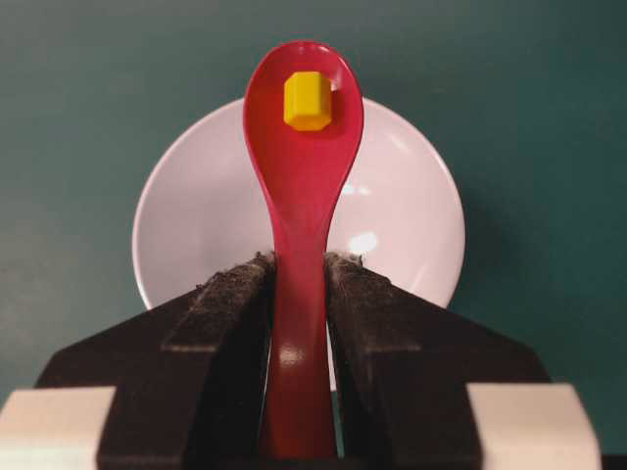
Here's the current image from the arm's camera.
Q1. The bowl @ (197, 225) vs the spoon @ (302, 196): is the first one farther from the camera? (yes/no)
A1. yes

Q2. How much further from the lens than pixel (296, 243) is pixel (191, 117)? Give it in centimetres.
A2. 23.9 cm

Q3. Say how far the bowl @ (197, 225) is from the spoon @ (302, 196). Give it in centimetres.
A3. 17.4 cm

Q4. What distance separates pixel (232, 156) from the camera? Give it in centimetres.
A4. 34.1 cm

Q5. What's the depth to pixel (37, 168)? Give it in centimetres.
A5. 39.2 cm

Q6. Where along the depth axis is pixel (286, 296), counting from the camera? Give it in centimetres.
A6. 16.0 cm

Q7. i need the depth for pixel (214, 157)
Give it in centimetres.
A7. 33.5 cm

